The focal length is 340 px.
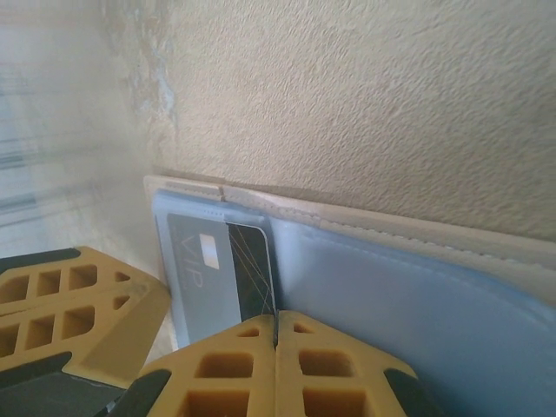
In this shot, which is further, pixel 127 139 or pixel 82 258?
pixel 127 139

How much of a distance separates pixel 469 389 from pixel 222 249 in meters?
0.075

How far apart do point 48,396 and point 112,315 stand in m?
0.031

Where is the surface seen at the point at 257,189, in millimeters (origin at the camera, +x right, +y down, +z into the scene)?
(-5, -5, 100)

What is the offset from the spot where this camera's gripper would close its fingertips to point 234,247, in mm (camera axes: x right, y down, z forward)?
(-13, -21, 13)

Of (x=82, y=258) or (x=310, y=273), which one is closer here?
(x=310, y=273)

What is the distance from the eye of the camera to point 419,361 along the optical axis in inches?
2.73

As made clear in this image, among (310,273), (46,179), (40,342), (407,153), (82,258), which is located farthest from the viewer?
(46,179)

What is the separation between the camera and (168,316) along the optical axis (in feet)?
0.533

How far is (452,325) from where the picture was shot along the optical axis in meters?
0.063

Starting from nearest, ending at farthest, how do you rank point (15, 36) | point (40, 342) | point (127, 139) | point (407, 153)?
point (407, 153), point (40, 342), point (127, 139), point (15, 36)

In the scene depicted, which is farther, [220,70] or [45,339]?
[45,339]

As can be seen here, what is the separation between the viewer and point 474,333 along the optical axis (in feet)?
0.198

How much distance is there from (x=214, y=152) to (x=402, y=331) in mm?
76

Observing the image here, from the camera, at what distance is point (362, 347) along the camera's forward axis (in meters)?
0.071

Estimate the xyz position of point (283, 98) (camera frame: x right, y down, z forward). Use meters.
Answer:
(0.002, -0.026, 0.083)

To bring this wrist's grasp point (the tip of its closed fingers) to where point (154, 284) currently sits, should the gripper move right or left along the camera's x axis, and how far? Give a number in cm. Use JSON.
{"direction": "left", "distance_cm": 4.9}

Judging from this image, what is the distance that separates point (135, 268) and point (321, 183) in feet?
0.314

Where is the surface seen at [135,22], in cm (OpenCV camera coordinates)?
(-5.3, -7.0, 12.9)

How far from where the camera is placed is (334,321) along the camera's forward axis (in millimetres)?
85

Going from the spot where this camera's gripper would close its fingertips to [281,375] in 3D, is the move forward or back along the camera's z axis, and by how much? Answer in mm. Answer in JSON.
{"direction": "back", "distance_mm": 32}

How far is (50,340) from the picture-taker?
0.404ft

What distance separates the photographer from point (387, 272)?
0.234 feet

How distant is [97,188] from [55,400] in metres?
0.151

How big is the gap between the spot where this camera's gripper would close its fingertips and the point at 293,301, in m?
0.009

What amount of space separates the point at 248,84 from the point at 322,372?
0.073 m

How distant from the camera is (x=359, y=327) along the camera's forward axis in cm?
8.0
